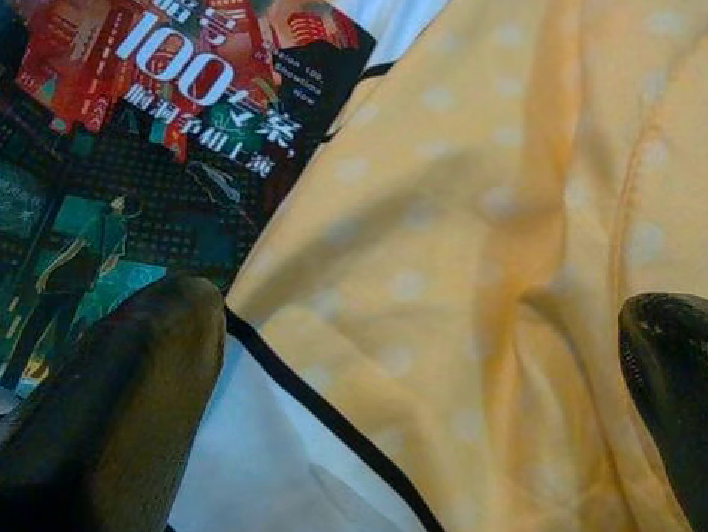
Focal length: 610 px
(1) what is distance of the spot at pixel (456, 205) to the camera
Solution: 21 centimeters.
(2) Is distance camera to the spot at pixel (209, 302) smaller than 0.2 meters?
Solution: Yes.
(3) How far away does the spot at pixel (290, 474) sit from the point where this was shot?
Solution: 20 centimeters.
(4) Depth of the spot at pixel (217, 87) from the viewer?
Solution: 25 centimeters.
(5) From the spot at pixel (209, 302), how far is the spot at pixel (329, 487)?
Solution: 11 centimeters.
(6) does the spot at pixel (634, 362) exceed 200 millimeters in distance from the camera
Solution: No.
